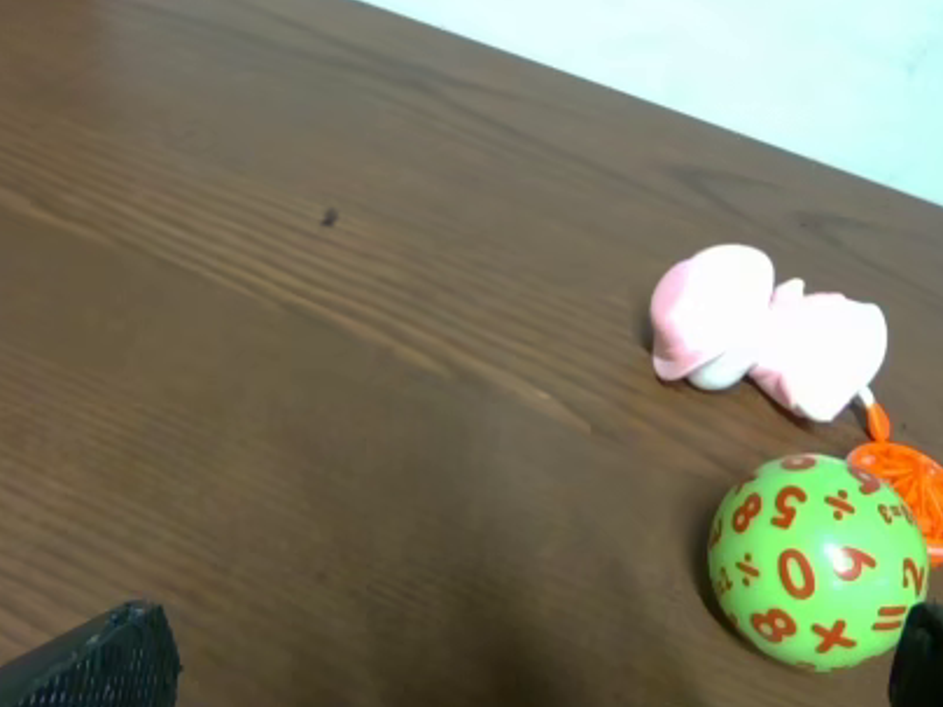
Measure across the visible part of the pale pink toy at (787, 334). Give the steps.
Physical size ≈ 10.1 cm
Endpoints: (654, 299), (880, 360)
Apparent size = √((880 − 654)² + (360 − 299)²) = 234 px
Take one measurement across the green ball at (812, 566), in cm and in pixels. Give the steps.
Physical size ≈ 6.1 cm
Endpoints: (768, 651), (863, 472)
Apparent size = √((863 − 768)² + (651 − 472)²) = 203 px
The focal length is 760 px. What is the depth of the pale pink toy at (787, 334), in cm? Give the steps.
Depth = focal length × physical size ÷ apparent size = 760 × 10.1 ÷ 234 = 32.8 cm
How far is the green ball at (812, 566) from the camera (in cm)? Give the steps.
Depth = focal length × physical size ÷ apparent size = 760 × 6.1 ÷ 203 = 22.8 cm
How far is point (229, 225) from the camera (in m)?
0.351
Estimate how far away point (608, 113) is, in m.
0.536
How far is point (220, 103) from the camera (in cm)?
42.8
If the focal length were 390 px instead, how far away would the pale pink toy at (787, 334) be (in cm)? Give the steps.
Depth = focal length × physical size ÷ apparent size = 390 × 10.1 ÷ 234 = 16.8 cm
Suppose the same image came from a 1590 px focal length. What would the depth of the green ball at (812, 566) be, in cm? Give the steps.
Depth = focal length × physical size ÷ apparent size = 1590 × 6.1 ÷ 203 = 47.8 cm
